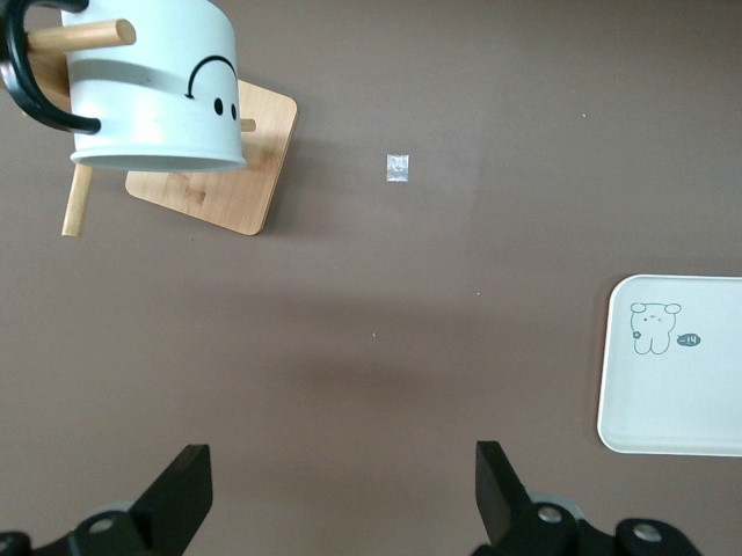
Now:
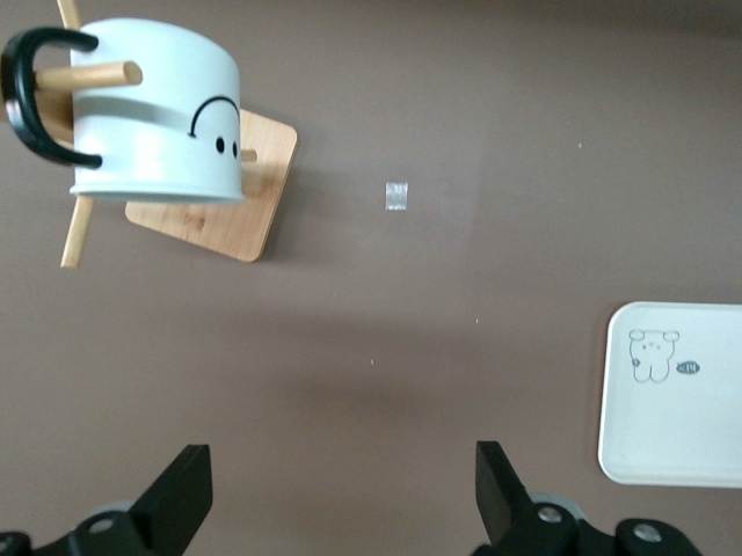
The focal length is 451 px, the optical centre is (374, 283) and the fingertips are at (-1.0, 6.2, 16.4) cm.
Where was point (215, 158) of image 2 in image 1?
[213, 119]
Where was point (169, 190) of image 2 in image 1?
[169, 153]
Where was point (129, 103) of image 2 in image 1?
[124, 66]
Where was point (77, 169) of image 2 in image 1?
[75, 135]
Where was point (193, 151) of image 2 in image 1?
[191, 112]
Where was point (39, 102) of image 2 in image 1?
[34, 65]
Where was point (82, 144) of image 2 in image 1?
[80, 108]
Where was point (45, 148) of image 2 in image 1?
[42, 112]
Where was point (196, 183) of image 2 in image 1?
[195, 145]
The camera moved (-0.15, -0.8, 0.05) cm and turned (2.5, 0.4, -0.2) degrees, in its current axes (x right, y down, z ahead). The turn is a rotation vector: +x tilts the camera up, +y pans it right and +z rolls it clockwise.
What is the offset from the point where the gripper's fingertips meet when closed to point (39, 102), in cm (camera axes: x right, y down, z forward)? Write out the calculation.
Match in image 1: (34, 65)
Lens distortion: small
Without the rotation = (34, 65) rotated by (-2.5, -0.4, 0.2) degrees = (37, 87)
Shift in y = 87 - 102 = -15 px
Pixels from centre = 87 - 283 = -196 px
Depth = (focal length · move down - pixels from centre · move ahead) / shift = (451 · (-0.8) - (-196) · 0.05) / (-15) = (-360.8 - (-9.8)) / (-15) = -351 / (-15) = 23.4 cm
Right of the camera ≈ -17.6 cm
Down from the camera ≈ -9.5 cm
Offset = (right, down, depth) - fingertips = (-17.6, -9.5, 23.4) - (-1.0, 6.2, 16.4) = (-16.6, -15.7, 7.0) cm
Would closing now pinch that exact spot? no
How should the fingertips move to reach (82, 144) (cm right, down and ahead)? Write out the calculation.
Match in image 1: (80, 108)
Lens distortion: small
Without the rotation = (80, 108) rotated by (-2.5, -0.4, 0.2) degrees = (81, 129)
Shift in y = 129 - 144 = -15 px
Pixels from centre = 129 - 283 = -154 px
Depth = (focal length · move down - pixels from centre · move ahead) / shift = (451 · (-0.8) - (-154) · 0.05) / (-15) = (-360.8 - (-7.7)) / (-15) = -353.1 / (-15) = 23.5 cm
Right of the camera ≈ -15.4 cm
Down from the camera ≈ -7.4 cm
Offset = (right, down, depth) - fingertips = (-15.4, -7.4, 23.5) - (-1.0, 6.2, 16.4) = (-14.4, -13.6, 7.1) cm
Would closing now pinch that exact spot? no
